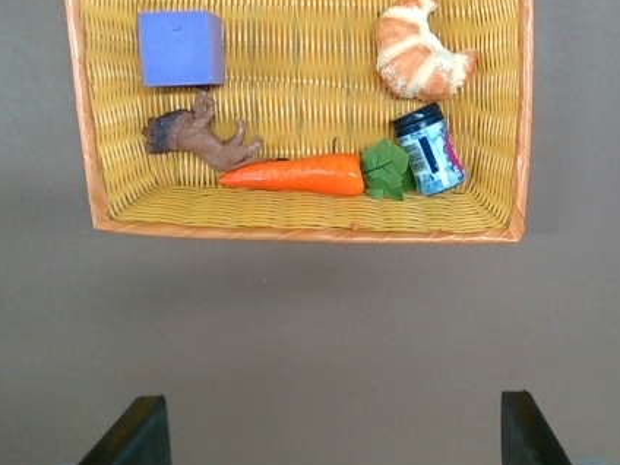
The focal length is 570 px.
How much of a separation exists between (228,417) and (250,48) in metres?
0.385

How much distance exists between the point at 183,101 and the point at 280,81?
95 mm

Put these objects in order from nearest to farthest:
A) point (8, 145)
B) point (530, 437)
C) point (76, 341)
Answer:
point (530, 437), point (8, 145), point (76, 341)

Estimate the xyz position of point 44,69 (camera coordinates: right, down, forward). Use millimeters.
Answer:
(-257, -159, 570)

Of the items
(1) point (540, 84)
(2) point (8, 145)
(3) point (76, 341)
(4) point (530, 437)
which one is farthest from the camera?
(3) point (76, 341)

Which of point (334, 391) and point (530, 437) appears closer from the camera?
point (530, 437)

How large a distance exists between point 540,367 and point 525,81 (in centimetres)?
30.4

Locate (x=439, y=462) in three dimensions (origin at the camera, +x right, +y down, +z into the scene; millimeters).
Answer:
(141, 250, 618)

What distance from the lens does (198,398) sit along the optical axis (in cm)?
63.0

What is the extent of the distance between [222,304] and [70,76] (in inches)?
10.63

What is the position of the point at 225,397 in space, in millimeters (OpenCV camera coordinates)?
(-87, 174, 626)

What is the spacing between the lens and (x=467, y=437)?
1.994 ft

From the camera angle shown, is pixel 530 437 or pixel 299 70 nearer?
pixel 530 437

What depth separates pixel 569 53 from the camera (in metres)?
0.507

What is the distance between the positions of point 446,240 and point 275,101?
211 millimetres

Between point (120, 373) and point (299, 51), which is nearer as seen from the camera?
point (299, 51)

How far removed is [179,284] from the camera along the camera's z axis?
0.604m

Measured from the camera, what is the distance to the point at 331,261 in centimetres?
58.0

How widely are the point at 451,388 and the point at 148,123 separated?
0.407 meters

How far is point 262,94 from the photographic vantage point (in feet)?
1.800

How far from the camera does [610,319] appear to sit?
0.561 meters

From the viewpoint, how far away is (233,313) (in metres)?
0.604

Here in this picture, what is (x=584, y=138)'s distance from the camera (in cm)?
52.3
